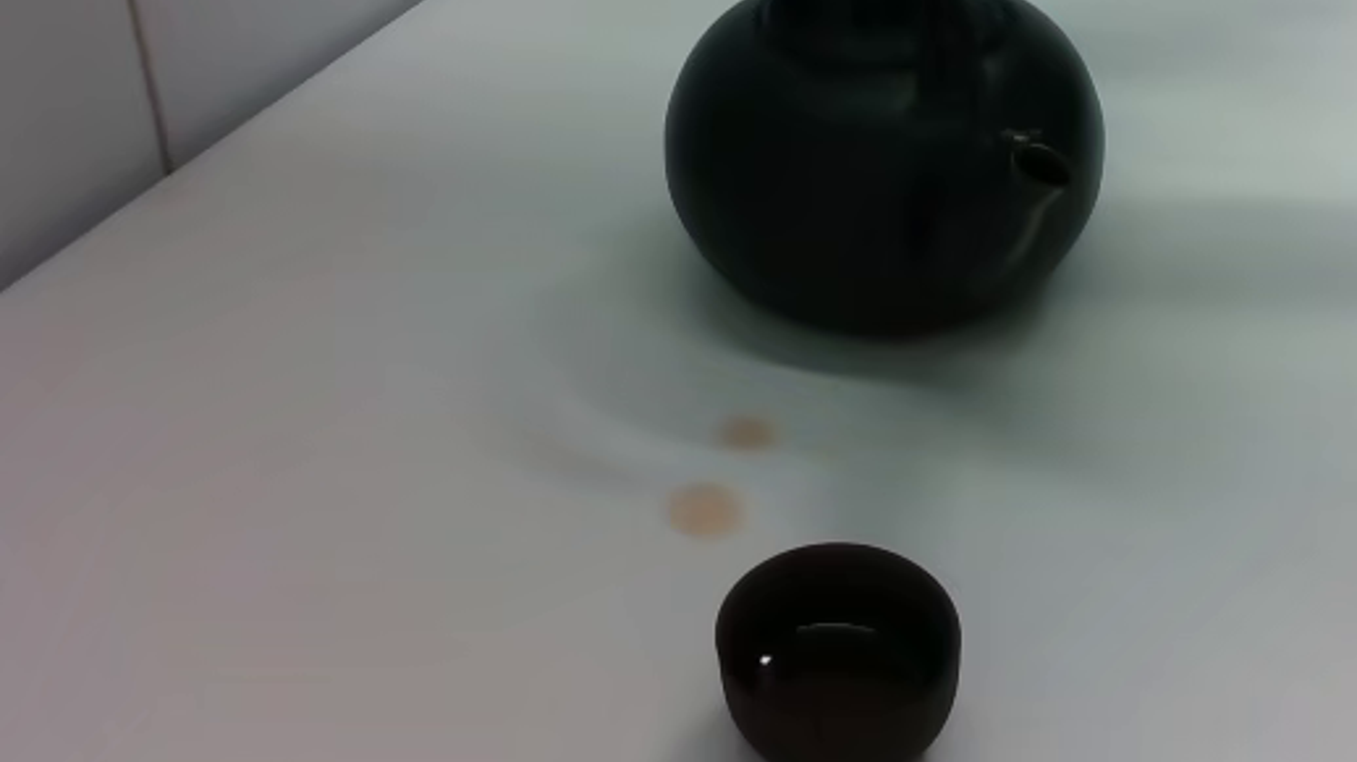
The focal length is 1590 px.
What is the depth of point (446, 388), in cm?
45.7
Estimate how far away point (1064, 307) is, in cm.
49.0
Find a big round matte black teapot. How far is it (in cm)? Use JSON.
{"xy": [886, 145], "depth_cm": 42.8}
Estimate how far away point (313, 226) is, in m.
0.54
